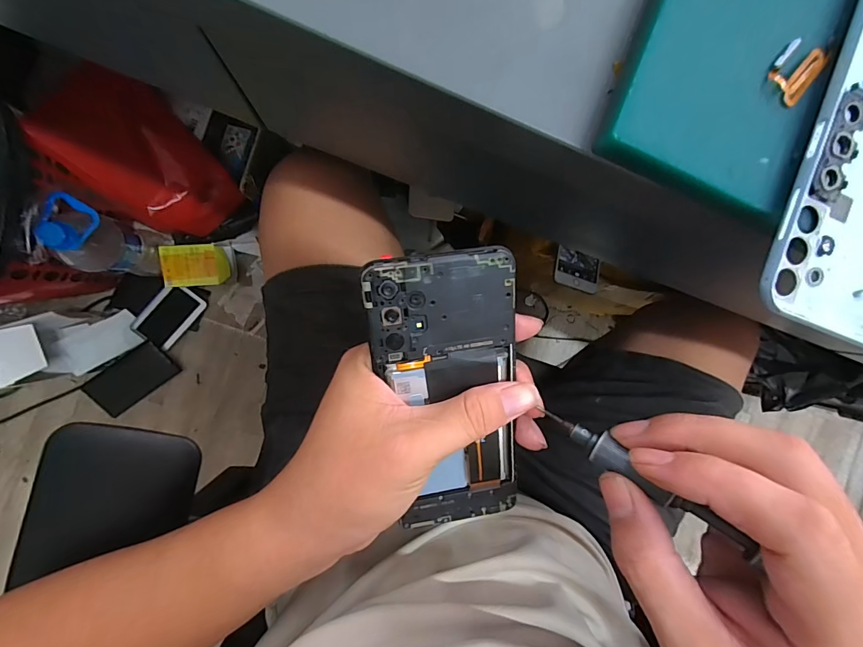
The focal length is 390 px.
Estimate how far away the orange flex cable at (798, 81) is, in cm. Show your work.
Opposite edges: (827, 50), (783, 105)
Physical size parallel to the image plane: about 2.7 cm
Size in the image = sqrt((827 - 783)^2 + (105 - 50)^2) = 70 px
Depth = focal length * physical size / size in the image = 390 * 2.7 / 70 = 15.0 cm
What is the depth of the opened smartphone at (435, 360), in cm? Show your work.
Opposite edges: (437, 253), (469, 518)
Physical size parallel to the image plane: about 14.0 cm
Size in the image = sqrt((469 - 437)^2 + (518 - 253)^2) = 267 px
Depth = focal length * physical size / size in the image = 390 * 14.0 / 267 = 20.4 cm
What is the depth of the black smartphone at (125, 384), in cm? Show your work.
Opposite edges: (96, 404), (167, 353)
Physical size parallel to the image plane: about 17.9 cm
Size in the image = sqrt((167 - 96)^2 + (404 - 353)^2) = 87 px
Depth = focal length * physical size / size in the image = 390 * 17.9 / 87 = 80.2 cm
